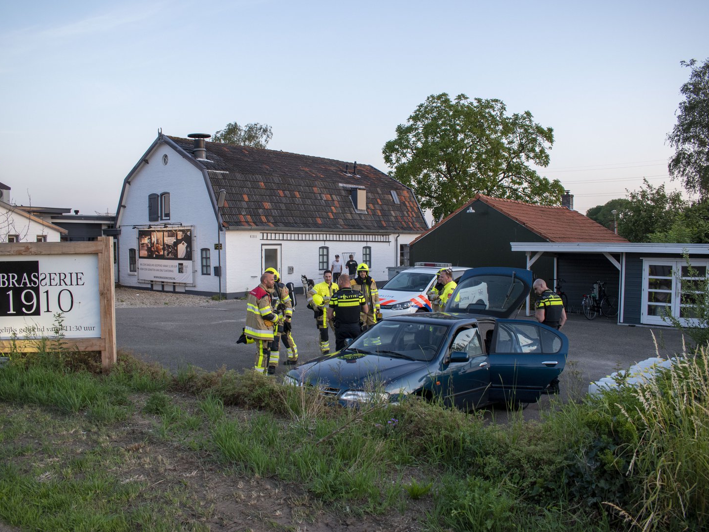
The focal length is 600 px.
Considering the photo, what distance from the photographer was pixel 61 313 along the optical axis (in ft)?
27.5

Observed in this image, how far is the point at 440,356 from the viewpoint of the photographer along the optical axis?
715cm

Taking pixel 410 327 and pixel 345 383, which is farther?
pixel 410 327

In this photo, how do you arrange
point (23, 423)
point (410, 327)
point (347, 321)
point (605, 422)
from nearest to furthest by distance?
1. point (605, 422)
2. point (23, 423)
3. point (410, 327)
4. point (347, 321)

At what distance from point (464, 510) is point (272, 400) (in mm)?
2962

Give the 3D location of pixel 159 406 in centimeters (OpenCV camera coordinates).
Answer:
(-211, 152, 645)

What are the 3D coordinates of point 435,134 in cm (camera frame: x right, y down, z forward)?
(560, -907, 4124)

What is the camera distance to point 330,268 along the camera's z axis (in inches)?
1216

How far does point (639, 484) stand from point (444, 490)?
1.27m

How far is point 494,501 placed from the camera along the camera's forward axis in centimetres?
391

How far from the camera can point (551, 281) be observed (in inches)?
869

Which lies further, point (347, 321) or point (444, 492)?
point (347, 321)

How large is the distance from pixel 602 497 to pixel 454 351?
3.44 metres

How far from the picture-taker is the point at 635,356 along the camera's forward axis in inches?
516

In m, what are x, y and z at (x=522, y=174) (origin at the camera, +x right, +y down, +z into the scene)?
(11.63, -6.34, 41.45)

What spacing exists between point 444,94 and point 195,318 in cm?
2872

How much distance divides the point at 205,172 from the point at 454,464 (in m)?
23.6

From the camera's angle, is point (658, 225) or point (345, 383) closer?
point (345, 383)

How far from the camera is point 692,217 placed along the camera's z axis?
105ft

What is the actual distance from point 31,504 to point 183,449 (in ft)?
4.34

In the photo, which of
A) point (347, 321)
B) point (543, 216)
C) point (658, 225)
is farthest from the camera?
point (658, 225)

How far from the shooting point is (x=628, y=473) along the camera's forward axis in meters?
3.79

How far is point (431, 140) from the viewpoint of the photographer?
41.4 meters
